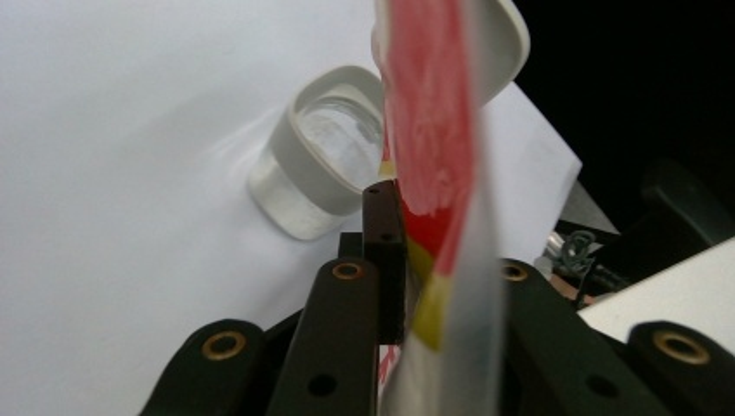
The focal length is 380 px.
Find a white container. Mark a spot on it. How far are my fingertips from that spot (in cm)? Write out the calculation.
Where the fingertips would meet: pixel (401, 214), depth ≈ 11.2 cm
White container: pixel (318, 165), depth ≈ 19.5 cm
Ahead = object depth − fingertip depth = 19.5 − 11.2 = 8.3 cm
Right of the fingertips ≈ -3.5 cm
Down from the fingertips ≈ -2.4 cm
Straight-line distance = √(ahead² + right² + down²) = √(8.3² + (-3.5)² + (-2.4)²) = 9.3 cm
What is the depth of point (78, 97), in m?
0.24
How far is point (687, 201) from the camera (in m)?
0.41
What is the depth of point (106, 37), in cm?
26.3
